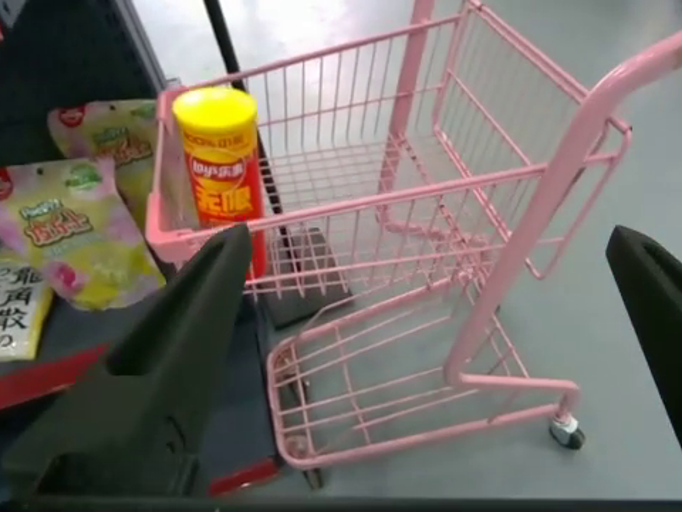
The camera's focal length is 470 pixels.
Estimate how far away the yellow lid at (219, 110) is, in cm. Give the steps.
Actual size ≈ 6.7 cm
Edges: (174, 110), (256, 110)
Size in pixels = 256 - 174 = 82 px
Distance = focal length · actual size / size in pixels = 470 · 6.7 / 82 = 38.4 cm
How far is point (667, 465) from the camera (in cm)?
102.8
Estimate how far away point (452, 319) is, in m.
1.207
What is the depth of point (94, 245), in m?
0.582
